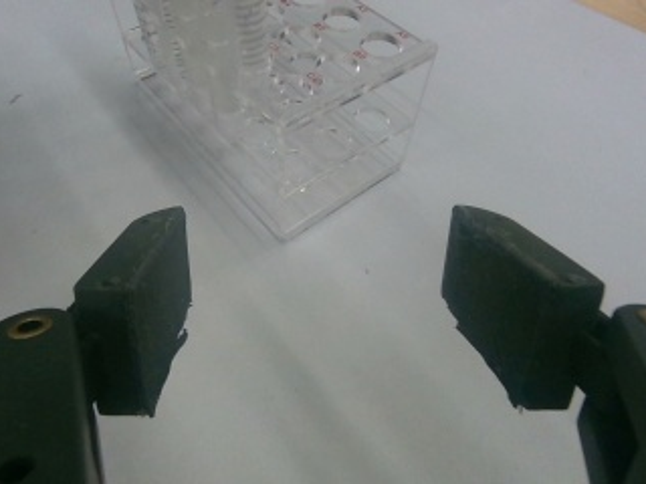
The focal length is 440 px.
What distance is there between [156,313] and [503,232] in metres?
0.067

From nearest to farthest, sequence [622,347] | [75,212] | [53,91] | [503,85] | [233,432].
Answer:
1. [622,347]
2. [233,432]
3. [75,212]
4. [53,91]
5. [503,85]

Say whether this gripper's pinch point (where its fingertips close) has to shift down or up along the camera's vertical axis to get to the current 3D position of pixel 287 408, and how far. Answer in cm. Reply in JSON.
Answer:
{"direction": "down", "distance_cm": 5.8}

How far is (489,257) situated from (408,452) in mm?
107

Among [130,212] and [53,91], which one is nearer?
[130,212]

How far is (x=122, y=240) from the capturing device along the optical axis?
8.2 cm

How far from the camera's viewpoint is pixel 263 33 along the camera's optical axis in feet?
0.598

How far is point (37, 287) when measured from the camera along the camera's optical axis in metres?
0.186

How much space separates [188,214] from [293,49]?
9.2cm

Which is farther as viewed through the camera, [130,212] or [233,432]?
[130,212]

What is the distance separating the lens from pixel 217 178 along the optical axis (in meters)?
0.228

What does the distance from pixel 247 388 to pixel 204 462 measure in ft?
0.099

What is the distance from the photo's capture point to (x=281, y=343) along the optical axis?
0.182 meters

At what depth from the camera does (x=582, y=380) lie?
0.074 meters

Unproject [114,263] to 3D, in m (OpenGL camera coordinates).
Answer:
(-0.037, -0.004, -0.074)

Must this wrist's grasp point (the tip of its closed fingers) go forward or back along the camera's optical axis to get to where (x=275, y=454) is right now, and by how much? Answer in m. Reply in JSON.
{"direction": "forward", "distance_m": 0.046}

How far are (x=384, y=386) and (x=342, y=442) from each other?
0.090 feet

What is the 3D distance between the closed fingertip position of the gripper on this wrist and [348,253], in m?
0.097

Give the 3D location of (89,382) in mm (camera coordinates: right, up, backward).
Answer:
(-35, -21, -63)

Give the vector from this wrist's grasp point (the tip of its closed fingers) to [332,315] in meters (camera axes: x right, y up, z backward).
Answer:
(0.004, -0.025, -0.078)

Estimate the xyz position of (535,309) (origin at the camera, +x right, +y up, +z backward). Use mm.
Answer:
(35, -11, -75)

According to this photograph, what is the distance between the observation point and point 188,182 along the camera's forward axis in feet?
0.737

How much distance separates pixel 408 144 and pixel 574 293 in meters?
0.188

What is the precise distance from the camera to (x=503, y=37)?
314 mm

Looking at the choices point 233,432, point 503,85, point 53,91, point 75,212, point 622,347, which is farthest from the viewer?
point 503,85

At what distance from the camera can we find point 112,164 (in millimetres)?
228
